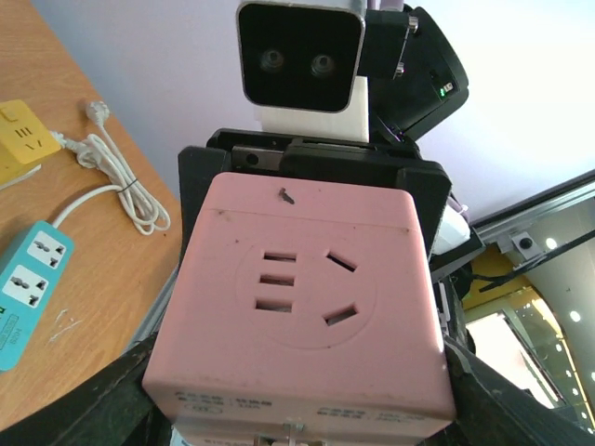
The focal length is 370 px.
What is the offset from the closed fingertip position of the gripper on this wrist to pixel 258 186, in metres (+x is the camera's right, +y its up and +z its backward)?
(-0.010, 0.043, -0.004)

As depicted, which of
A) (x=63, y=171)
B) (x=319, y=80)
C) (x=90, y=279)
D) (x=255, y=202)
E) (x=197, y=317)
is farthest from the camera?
(x=63, y=171)

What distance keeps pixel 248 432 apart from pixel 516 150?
819 millimetres

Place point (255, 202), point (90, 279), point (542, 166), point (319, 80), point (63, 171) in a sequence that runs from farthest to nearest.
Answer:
point (542, 166) → point (63, 171) → point (90, 279) → point (319, 80) → point (255, 202)

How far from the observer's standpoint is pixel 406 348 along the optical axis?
0.071 metres

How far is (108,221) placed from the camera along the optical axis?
0.526 m

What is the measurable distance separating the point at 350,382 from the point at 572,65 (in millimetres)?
840

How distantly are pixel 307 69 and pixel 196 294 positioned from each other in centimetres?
9.4

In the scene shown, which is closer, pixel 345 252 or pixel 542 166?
pixel 345 252

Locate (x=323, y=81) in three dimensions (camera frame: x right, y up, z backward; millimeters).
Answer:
(11, 52, -135)

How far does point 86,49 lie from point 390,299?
785mm

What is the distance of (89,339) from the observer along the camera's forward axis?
16.31 inches

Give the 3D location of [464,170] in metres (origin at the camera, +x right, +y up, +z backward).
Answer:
(0.353, 0.104, -0.752)

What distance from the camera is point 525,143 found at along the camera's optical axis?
726 mm

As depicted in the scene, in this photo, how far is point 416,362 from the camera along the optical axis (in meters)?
0.070

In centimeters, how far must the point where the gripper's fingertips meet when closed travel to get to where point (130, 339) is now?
44.5

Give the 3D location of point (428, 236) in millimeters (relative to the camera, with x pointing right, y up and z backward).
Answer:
(48, -6, -131)

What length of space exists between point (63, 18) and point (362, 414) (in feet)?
2.690

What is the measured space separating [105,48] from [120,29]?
0.152ft

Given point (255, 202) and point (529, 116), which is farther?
point (529, 116)

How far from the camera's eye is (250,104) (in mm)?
698

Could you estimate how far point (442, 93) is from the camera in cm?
21.5

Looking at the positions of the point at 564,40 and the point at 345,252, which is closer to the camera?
the point at 345,252

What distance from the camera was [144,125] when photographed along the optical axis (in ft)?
2.356

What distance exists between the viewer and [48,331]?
377 millimetres

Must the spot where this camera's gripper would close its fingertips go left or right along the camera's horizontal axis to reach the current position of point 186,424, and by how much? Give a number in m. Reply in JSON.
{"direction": "left", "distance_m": 0.026}

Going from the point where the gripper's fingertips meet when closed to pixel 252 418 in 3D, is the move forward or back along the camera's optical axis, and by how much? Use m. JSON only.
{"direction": "back", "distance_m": 0.020}
